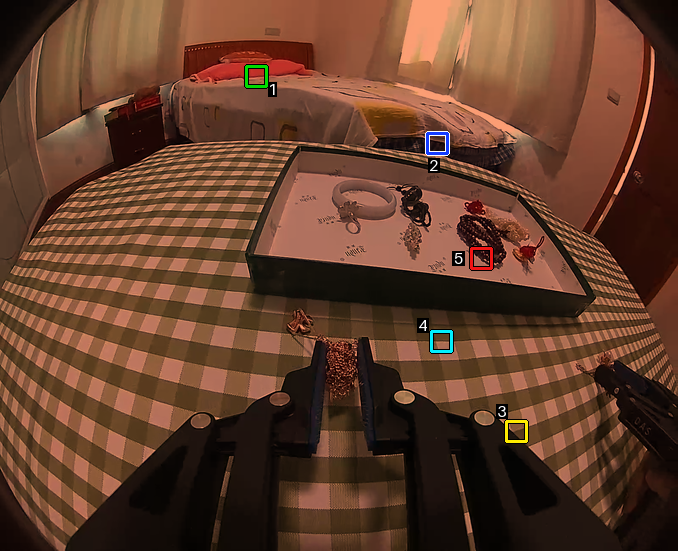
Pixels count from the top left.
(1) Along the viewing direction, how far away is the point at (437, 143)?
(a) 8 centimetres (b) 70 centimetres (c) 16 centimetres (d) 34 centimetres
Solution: (b) 70 centimetres
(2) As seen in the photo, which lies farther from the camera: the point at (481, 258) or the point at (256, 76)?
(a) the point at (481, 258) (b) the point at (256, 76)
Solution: (b) the point at (256, 76)
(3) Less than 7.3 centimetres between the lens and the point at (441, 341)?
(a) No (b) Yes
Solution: (a) No
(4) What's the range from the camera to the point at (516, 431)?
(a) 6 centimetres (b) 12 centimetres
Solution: (b) 12 centimetres
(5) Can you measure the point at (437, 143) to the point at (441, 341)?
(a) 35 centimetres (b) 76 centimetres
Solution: (b) 76 centimetres
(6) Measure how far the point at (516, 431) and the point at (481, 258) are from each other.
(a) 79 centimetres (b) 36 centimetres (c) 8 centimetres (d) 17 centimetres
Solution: (d) 17 centimetres
